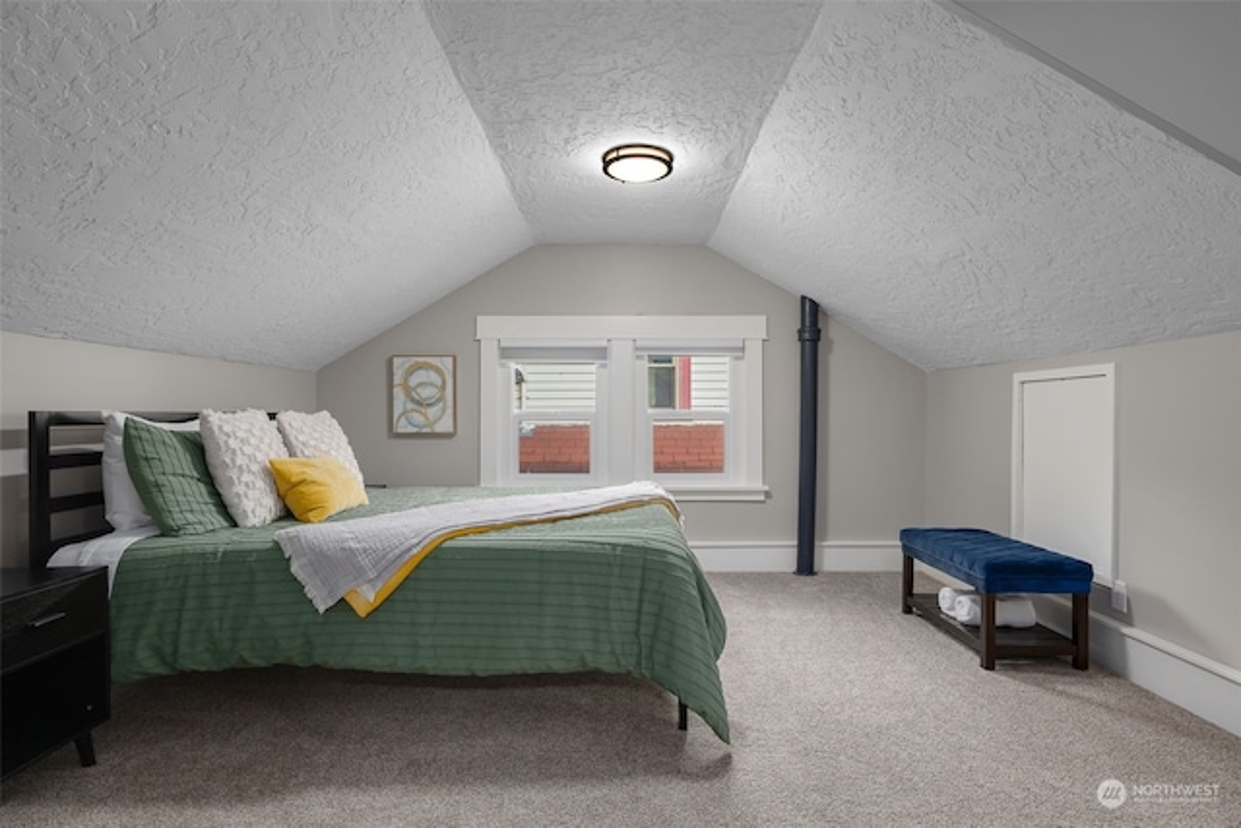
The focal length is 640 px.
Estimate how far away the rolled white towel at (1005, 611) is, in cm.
288.9
